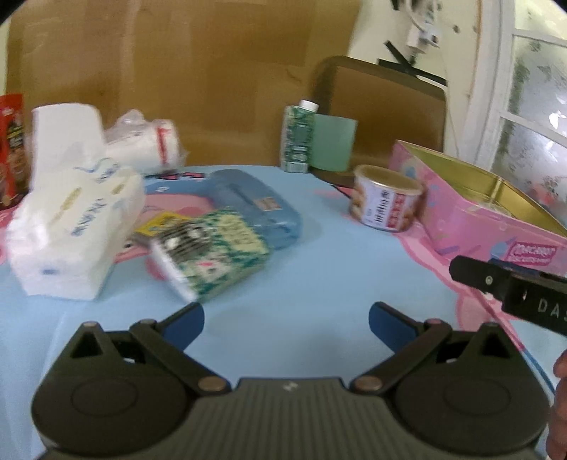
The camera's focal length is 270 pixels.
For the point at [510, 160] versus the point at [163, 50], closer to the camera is the point at [163, 50].
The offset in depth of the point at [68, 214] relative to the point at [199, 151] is -12.3 inches.
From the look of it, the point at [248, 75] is 15.5 inches from the camera.
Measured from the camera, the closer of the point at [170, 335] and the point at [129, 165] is the point at [170, 335].
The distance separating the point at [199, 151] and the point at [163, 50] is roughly 8.3 inches.
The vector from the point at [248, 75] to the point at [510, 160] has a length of 25.8 inches.
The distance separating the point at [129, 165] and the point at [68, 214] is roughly 8.3 inches.
